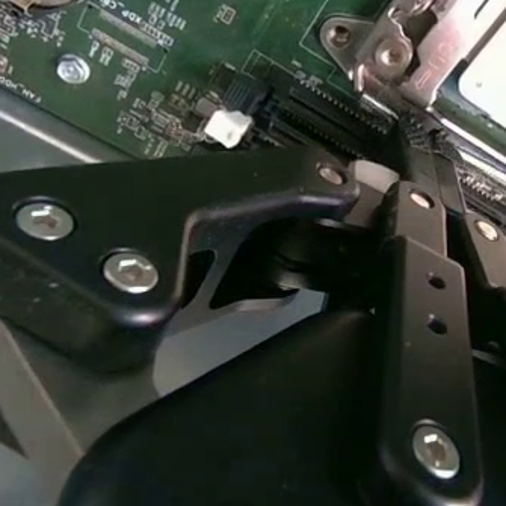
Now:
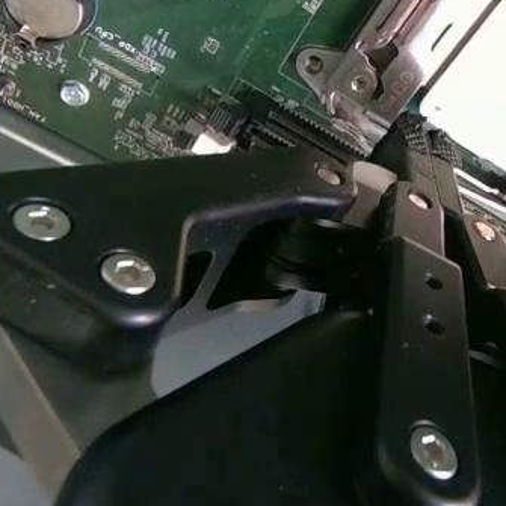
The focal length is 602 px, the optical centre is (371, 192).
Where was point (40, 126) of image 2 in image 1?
[34, 106]
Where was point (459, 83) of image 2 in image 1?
[504, 56]
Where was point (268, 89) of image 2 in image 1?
[288, 64]
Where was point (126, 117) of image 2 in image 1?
[130, 96]
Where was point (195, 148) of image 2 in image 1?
[207, 131]
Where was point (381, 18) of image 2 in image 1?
out of view
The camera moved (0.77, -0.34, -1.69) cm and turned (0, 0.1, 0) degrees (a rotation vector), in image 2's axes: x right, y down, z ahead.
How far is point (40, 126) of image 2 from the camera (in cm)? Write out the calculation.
Match in image 1: (34, 106)
Lens distortion: small
With the camera's turn undone = (34, 106) rotated by (0, -0.1, 0) degrees = (33, 106)
Disparity in y = 106 - 126 = -20 px
Pixels from centre = 106 - 192 = -86 px
Depth = (focal length · move down - pixels from centre · move ahead) / disparity = (602 · (-0.34) - (-86) · (-1.69)) / (-20) = (-204.68 - 145.34) / (-20) = -350.02 / (-20) = 17.5 cm
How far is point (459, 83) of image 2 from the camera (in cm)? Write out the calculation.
Match in image 1: (504, 56)
Lens distortion: small
With the camera's turn undone = (504, 56) rotated by (0, -0.1, 0) degrees = (503, 56)
Disparity in x = 503 - 459 = 44 px
Pixels from centre = 503 - 371 = 132 px
Depth = (focal length · move right - pixels from centre · move ahead) / disparity = (602 · 0.77 - 132 · (-1.69)) / 44 = (463.54 - (-223.08)) / 44 = 686.62 / 44 = 15.6 cm
